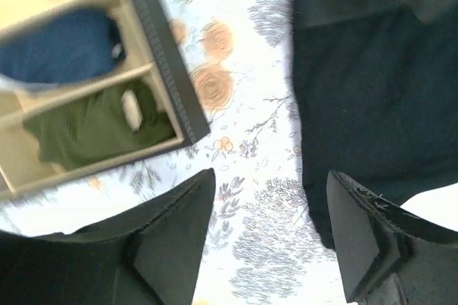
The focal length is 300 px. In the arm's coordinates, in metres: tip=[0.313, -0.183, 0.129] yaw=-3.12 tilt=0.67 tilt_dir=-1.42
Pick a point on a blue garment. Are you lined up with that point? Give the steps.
Blue garment: at (62, 54)
Spot straight below the gripper: (284, 135)
Error right in the picture ≈ -0.160 m
Error up in the picture ≈ 0.066 m
Picture right, in the arm's axes = (cos(yaw), sin(yaw)) = (cos(-3.12), sin(-3.12)) = (-1.000, -0.022)
Picture up, in the arm's axes = (-sin(yaw), cos(yaw)) = (0.022, -1.000)
Move = error right × picture right + error up × picture up = -0.160 × (-1.000, -0.022) + 0.066 × (0.022, -1.000) = (0.161, -0.062) m
Target = tip + move = (0.313, -0.183) + (0.161, -0.062) = (0.474, -0.245) m
Distance to move = √(0.161² + (-0.062)²) = 0.173 m
Lined up (within 0.02 m)? 0.173 ≥ 0.02, so no
